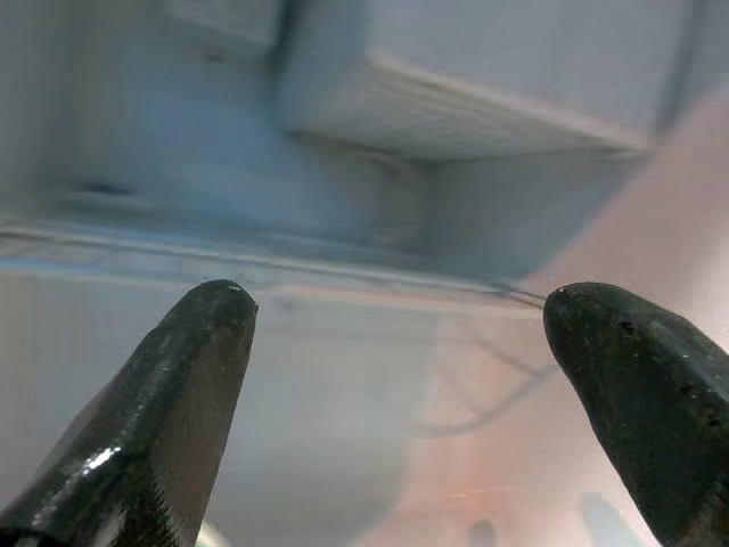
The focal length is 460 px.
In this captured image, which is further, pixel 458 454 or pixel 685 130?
pixel 458 454

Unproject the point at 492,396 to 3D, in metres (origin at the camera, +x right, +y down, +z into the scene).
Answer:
(0.101, 0.099, 0.356)

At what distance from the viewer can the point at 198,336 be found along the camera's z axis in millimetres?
72

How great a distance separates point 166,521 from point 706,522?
0.237 feet

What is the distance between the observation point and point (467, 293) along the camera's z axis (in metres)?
0.32

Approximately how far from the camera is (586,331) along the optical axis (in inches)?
3.35

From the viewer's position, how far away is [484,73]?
22.0cm

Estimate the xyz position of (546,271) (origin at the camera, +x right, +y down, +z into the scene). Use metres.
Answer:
(0.130, 0.002, 0.323)

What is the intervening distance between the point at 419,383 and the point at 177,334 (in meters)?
0.30

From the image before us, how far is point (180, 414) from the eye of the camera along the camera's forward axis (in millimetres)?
62

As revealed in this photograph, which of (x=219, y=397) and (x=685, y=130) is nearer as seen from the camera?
(x=219, y=397)

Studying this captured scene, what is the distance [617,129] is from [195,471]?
26.9 centimetres

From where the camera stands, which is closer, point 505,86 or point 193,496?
point 193,496

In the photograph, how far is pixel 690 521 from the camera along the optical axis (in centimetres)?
6.4

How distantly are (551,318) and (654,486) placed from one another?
0.04 metres

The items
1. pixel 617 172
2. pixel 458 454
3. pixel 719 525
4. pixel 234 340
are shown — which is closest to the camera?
pixel 719 525

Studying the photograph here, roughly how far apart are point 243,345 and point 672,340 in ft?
0.24

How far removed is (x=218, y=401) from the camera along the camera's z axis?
7.7cm

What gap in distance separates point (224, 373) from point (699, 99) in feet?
0.90

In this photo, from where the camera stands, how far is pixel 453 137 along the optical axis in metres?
0.33

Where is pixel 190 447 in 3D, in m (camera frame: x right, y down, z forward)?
(-0.025, 0.026, 0.066)

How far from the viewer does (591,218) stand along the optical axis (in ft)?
0.95

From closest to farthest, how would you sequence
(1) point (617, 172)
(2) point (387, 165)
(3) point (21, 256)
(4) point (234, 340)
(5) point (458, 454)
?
(4) point (234, 340), (3) point (21, 256), (1) point (617, 172), (5) point (458, 454), (2) point (387, 165)
